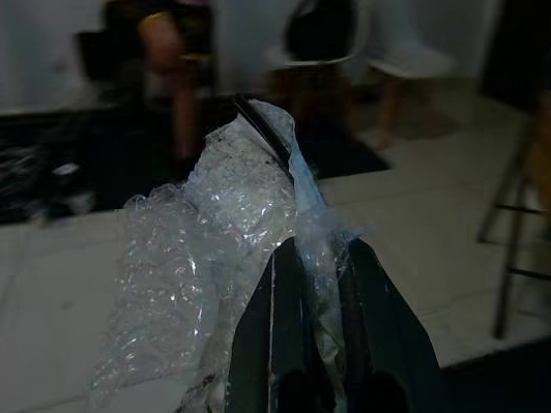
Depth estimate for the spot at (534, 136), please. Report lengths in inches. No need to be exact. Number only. 38
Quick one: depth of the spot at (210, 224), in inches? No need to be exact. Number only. 6
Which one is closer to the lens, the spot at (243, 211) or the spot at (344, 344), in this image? spot at (344, 344)
